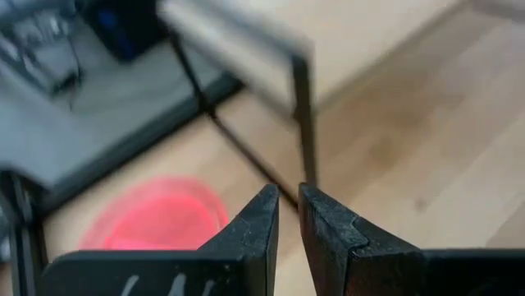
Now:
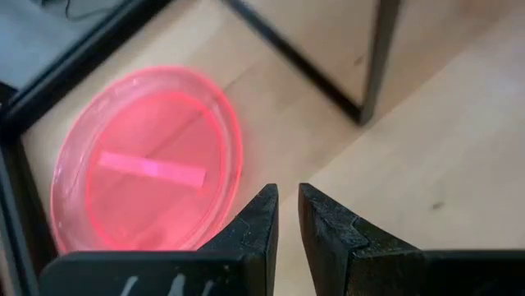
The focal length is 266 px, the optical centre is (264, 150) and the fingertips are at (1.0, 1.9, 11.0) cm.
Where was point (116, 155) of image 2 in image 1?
[127, 240]
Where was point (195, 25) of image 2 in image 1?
[200, 146]
